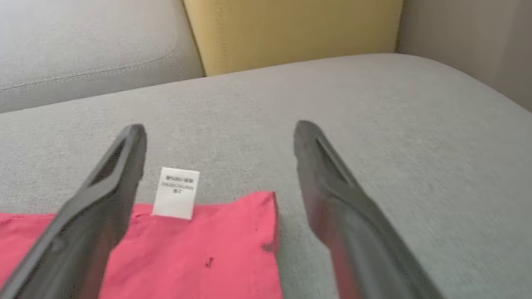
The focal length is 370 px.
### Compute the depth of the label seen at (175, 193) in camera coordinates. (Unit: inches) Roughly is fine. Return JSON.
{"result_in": 10}

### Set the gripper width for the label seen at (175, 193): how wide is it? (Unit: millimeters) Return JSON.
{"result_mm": 26}

